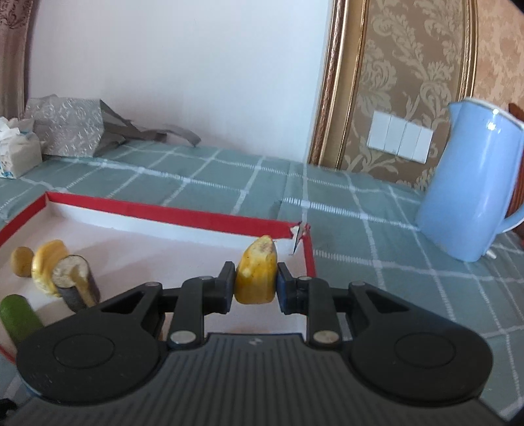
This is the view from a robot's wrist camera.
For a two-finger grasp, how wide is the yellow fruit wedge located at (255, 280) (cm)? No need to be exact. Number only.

2

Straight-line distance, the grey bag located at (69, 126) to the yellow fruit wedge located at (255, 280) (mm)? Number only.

515

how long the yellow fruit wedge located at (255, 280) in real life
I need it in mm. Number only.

36

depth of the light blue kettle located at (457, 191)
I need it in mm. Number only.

264

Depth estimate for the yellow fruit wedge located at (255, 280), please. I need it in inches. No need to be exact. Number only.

5

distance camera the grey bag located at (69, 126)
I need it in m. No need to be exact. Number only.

0.39

